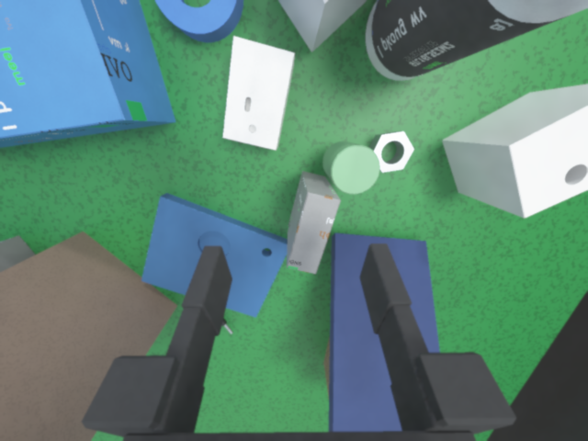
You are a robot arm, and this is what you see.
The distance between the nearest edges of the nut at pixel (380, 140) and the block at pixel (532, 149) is 34 millimetres.
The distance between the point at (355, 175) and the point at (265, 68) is 101 millimetres.
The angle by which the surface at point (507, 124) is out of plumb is 0°.
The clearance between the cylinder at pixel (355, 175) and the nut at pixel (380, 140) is 5 millimetres.
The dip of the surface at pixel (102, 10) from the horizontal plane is 90°.
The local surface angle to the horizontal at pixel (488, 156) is 90°.
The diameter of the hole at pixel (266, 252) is 11 millimetres.
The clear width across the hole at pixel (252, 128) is 6 millimetres.
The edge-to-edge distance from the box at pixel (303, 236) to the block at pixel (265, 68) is 32 millimetres.
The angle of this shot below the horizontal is 68°.
